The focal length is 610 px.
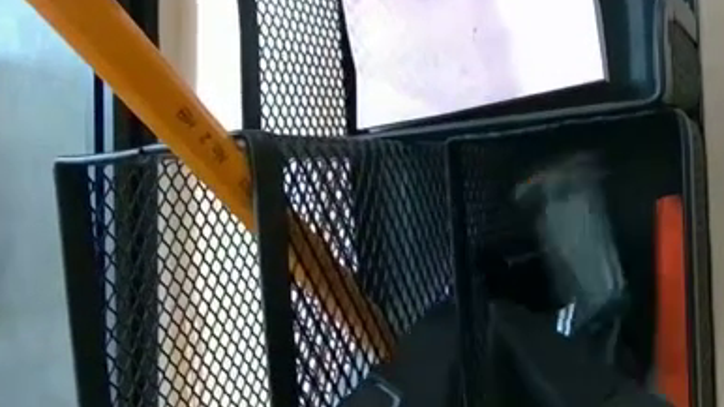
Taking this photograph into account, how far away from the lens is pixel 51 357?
6.716ft

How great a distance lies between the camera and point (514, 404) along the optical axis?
80 millimetres

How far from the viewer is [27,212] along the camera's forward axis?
2.089 metres

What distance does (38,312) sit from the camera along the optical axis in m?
2.075

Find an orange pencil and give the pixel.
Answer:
[165,100]

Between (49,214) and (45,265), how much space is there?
0.545 feet

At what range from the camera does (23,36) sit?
205.1 centimetres

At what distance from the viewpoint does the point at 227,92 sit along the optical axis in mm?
239

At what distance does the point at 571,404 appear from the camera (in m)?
0.064

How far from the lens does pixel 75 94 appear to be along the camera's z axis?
190.3cm

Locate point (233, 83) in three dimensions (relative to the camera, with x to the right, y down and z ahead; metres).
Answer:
(-0.047, -0.045, 0.237)

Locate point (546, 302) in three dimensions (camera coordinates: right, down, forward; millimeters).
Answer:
(46, 24, 145)

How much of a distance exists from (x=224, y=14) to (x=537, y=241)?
0.153 m
